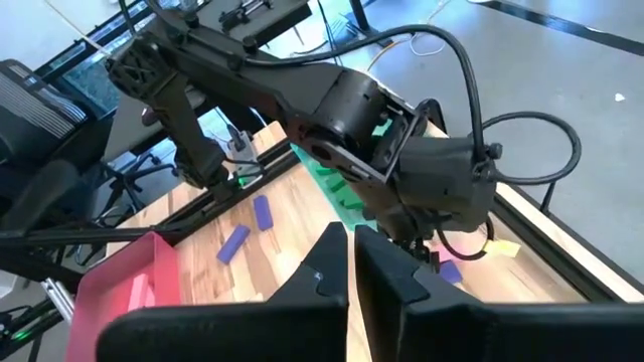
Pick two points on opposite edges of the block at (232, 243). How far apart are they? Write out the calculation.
Actual size ≈ 7.6 cm
Opposite edges: (220, 261), (245, 226)
Size in pixels = √((245 - 220)² + (261 - 226)²) = 43 px
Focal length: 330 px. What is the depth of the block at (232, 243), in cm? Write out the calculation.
Distance from the camera = focal length · actual size / size in pixels = 330 · 7.6 / 43 = 58.3 cm
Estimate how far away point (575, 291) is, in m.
0.361
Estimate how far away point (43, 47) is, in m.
2.531
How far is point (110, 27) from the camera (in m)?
2.608
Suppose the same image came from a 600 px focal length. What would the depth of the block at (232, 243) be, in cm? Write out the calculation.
Distance from the camera = focal length · actual size / size in pixels = 600 · 7.6 / 43 = 106.0 cm
